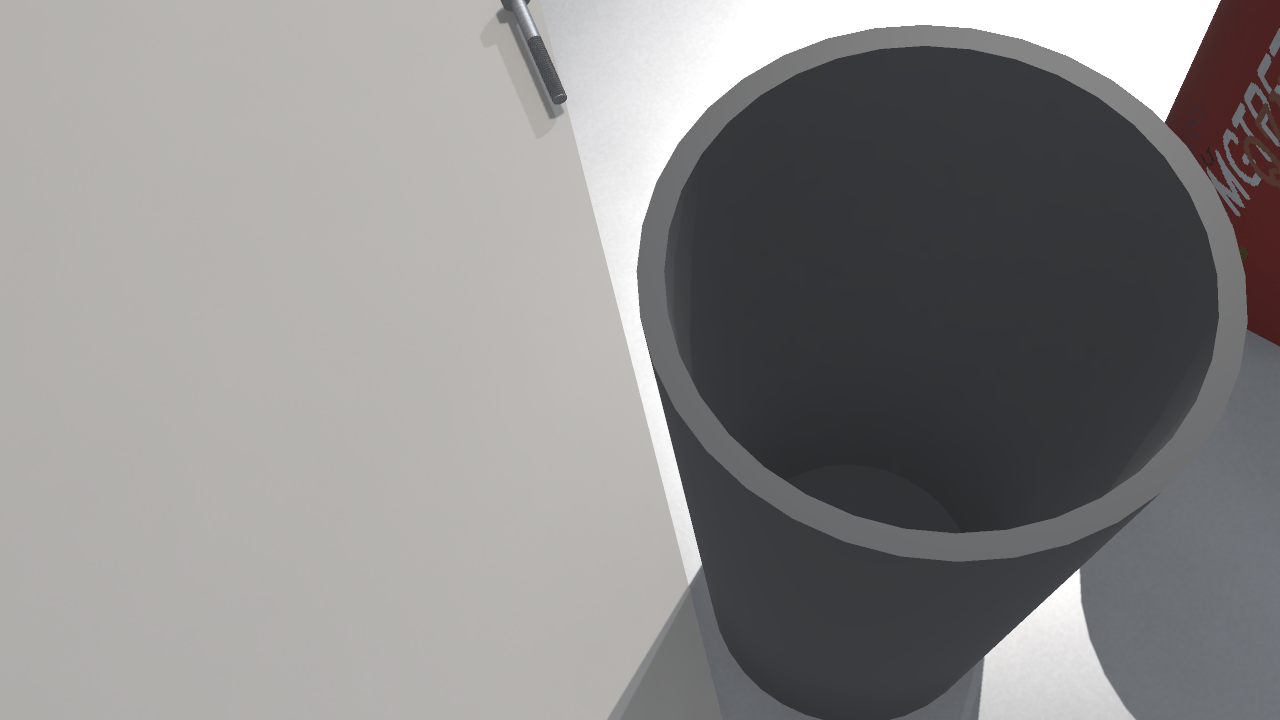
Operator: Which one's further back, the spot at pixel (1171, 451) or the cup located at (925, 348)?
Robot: The cup located at (925, 348)
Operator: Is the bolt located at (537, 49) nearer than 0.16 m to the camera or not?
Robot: No
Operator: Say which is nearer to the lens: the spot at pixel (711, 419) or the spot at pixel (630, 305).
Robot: The spot at pixel (711, 419)
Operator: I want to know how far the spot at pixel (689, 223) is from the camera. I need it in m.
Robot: About 0.199 m
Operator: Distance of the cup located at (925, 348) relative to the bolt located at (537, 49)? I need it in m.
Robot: About 0.111 m
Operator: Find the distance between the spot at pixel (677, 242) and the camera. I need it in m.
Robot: About 0.195 m
